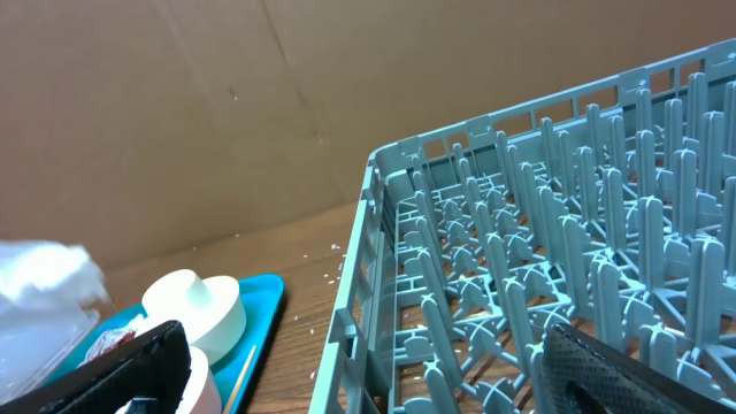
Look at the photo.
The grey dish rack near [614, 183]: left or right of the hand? Right, I think.
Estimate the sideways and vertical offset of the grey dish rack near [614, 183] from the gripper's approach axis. It's 8.1 inches to the right and 1.6 inches down in the gripper's frame.
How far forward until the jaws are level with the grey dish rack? That'd be 8.5 inches.
